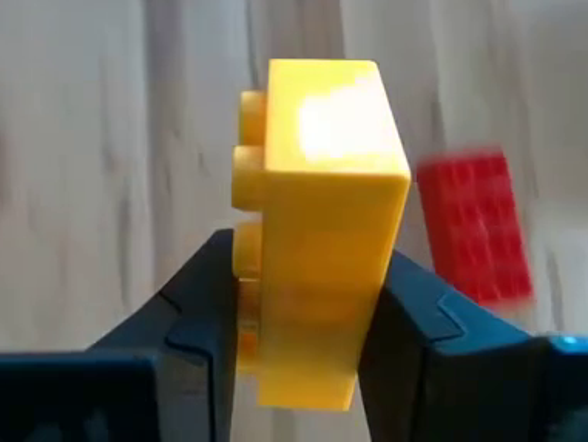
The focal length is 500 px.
how long the yellow block seen at (318,226) in real life
Use cm. Round it. ~7 centimeters.
Before the grasp: does the yellow block seen at (318,226) fit within a 5 centimeters grip aperture? True or false? True.
